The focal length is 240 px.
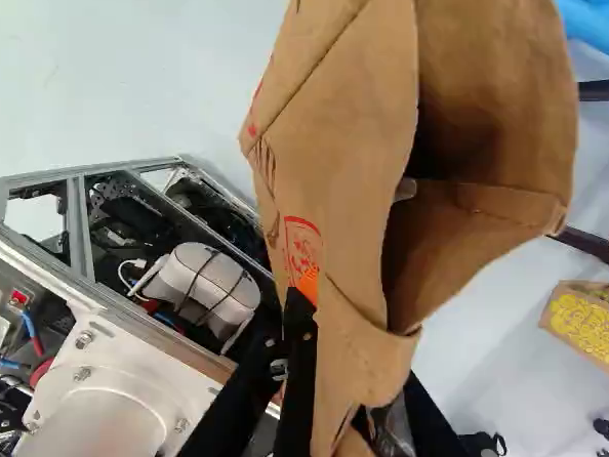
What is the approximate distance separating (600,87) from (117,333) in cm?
97.5

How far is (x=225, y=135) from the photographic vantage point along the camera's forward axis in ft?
2.375

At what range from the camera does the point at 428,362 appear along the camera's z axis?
0.959m

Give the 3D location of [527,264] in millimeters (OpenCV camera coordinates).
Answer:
(790, 128, 808)

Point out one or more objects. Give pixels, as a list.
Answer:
- open bag (339, 138)

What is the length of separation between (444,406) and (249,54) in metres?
1.517

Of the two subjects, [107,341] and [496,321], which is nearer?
[107,341]

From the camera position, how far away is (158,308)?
0.366 metres

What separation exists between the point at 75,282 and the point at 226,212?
0.442 m

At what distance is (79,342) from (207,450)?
0.258 metres

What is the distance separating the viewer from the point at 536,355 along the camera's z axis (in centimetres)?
93.2

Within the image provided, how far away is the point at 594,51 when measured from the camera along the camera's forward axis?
23.92 inches

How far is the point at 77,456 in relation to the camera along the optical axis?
0.704 ft

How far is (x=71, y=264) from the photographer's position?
26.6cm

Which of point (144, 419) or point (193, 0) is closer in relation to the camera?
point (144, 419)

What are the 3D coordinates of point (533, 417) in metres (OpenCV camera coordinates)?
(1.113, 0.920, 1.052)

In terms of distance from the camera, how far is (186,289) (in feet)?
1.234

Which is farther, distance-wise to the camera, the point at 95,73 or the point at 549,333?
the point at 549,333
